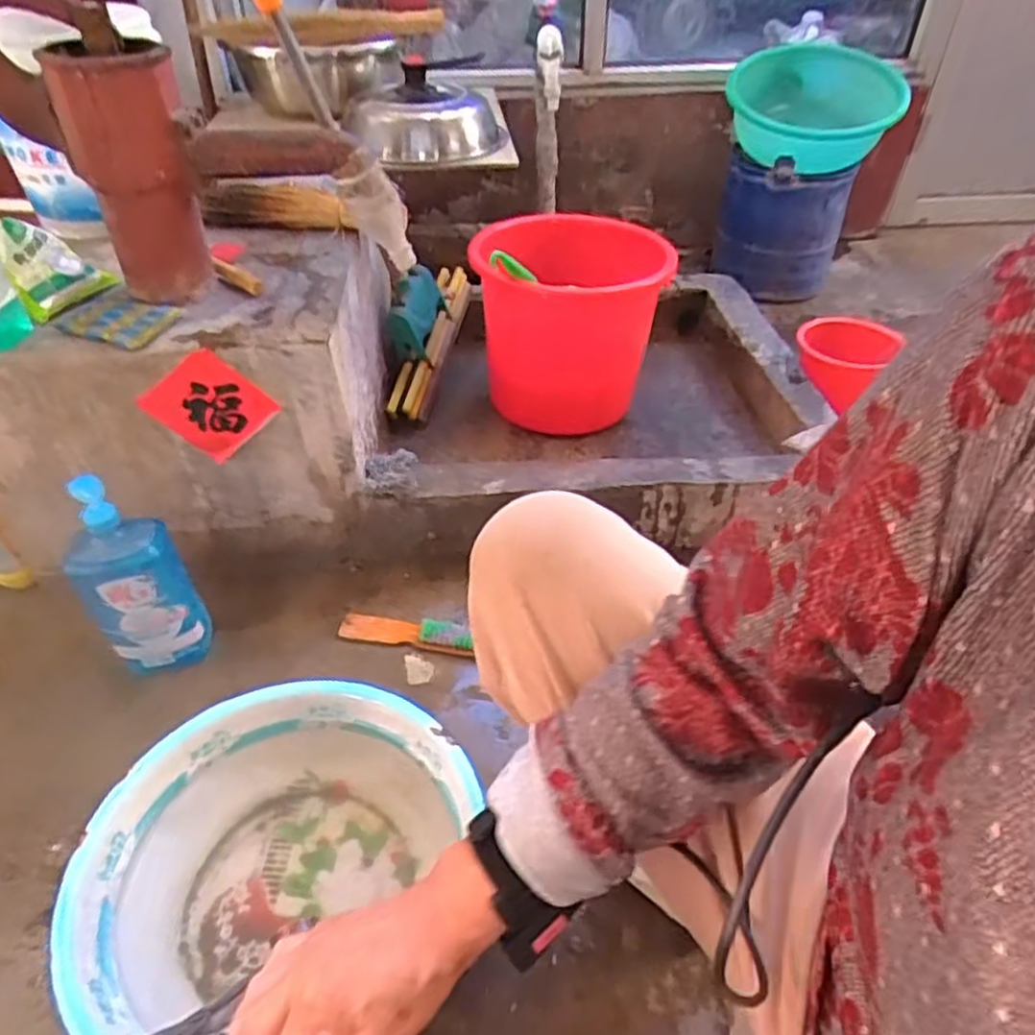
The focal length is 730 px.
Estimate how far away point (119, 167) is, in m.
0.796
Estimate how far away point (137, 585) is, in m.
0.825
